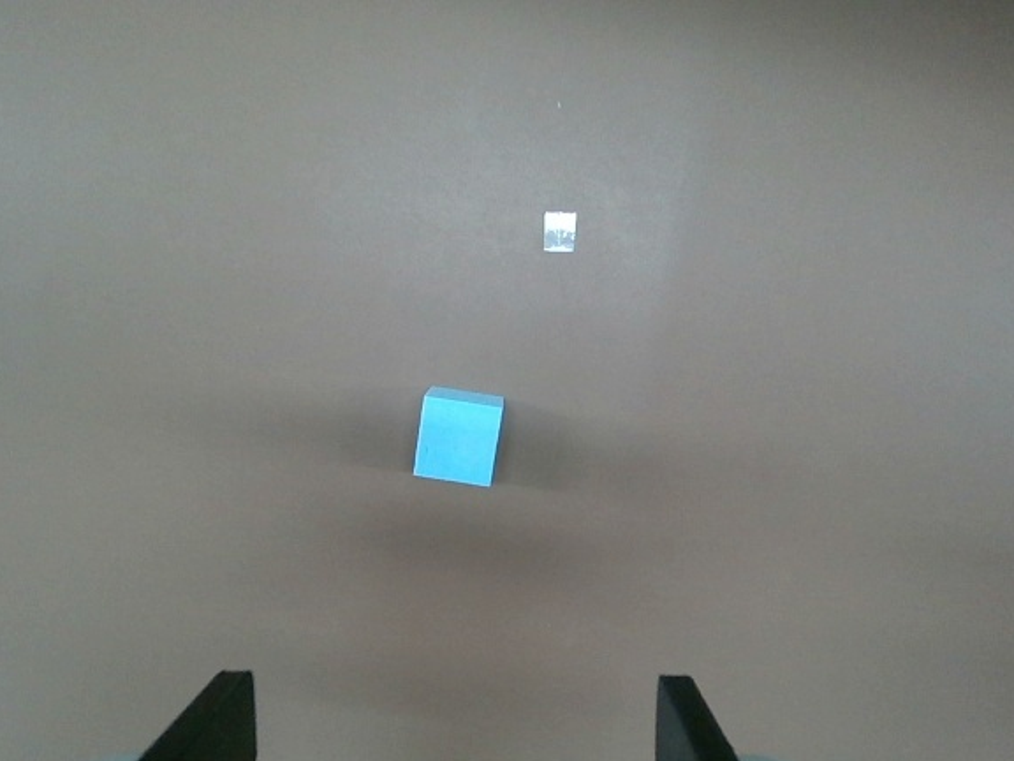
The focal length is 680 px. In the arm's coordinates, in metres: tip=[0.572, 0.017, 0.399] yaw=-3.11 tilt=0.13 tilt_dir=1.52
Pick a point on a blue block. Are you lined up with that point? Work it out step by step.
Blue block: at (458, 437)
Where the gripper would land: (492, 413)
Gap right in the picture ~ -0.027 m
Gap up in the picture ~ -0.018 m
Picture right, in the arm's axes = (cos(yaw), sin(yaw)) = (cos(-3.11), sin(-3.11)) = (-1.000, -0.032)
Picture up, in the arm's axes = (-sin(yaw), cos(yaw)) = (0.032, -1.000)
Move = gap right * picture right + gap up * picture up = -0.027 * (-1.000, -0.032) + (-0.018) * (0.032, -1.000) = (0.026, 0.019) m
New position = tip + move = (0.572, 0.017) + (0.026, 0.019) = (0.598, 0.036) m
Distance to move = sqrt(0.026**2 + 0.019**2) = 0.032 m
Lined up (within 0.02 m)? 0.032 >= 0.02, so no
